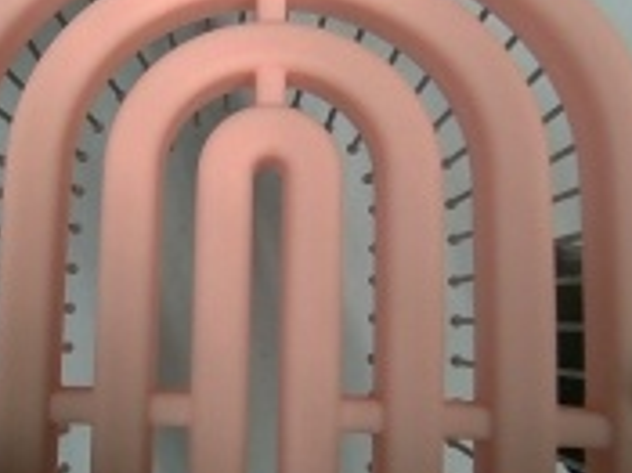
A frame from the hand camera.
Question: Check if the point at (427, 167) is closer to camera than the point at (254, 463).
[a] Yes
[b] No
Answer: [a]

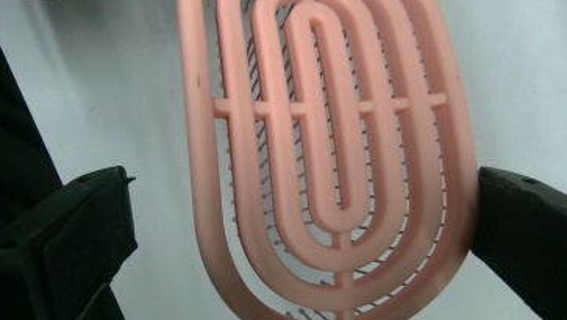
Question: Check if the point at (267, 256) is closer to camera than the point at (478, 25).
[a] No
[b] Yes
Answer: [b]

